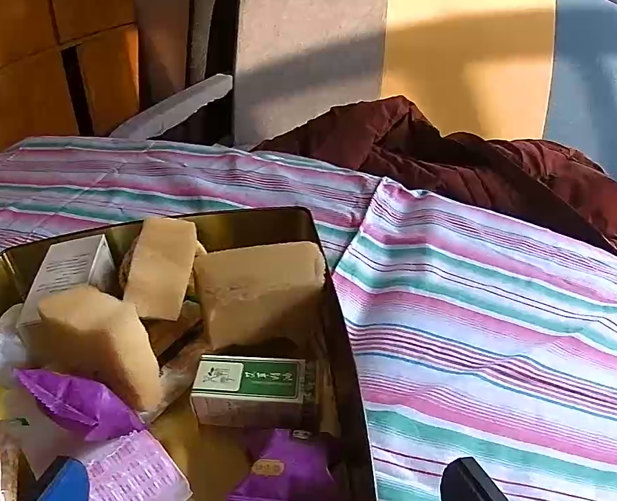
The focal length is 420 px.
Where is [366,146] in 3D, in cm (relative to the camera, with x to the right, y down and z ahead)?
(8.4, -15.1, 59.6)

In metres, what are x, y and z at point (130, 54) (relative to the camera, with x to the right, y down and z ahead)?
(-0.578, -0.707, 1.266)

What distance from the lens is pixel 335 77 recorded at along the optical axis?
0.945 m

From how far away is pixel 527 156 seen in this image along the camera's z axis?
1.761 feet

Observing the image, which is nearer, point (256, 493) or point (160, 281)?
point (256, 493)

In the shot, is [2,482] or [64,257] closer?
[2,482]

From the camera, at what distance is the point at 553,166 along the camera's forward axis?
529mm

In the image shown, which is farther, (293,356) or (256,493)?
(293,356)

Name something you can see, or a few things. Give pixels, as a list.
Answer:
- pink ribbed clear pack (129, 484)

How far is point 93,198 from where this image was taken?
0.471 meters

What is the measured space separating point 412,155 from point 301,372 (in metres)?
0.460

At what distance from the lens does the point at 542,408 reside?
24.5cm

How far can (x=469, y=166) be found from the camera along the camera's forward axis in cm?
54.9

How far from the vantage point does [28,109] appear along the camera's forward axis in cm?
93.1

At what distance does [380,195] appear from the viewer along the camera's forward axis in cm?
44.9

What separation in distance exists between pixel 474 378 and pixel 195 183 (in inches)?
14.30

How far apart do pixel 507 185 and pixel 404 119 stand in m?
0.186

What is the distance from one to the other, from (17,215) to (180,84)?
1.039 m
